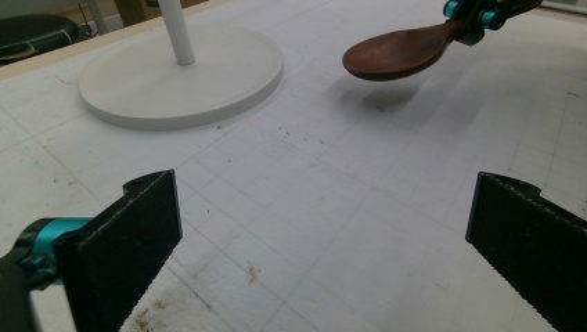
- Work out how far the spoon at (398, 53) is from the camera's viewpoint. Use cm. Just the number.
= 27.1
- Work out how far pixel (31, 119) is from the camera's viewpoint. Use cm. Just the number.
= 26.6
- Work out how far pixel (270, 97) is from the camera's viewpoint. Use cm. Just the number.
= 29.2
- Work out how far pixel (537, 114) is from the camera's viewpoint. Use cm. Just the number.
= 27.4
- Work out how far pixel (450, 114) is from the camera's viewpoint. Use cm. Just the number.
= 27.3
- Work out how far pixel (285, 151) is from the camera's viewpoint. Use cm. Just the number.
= 23.5
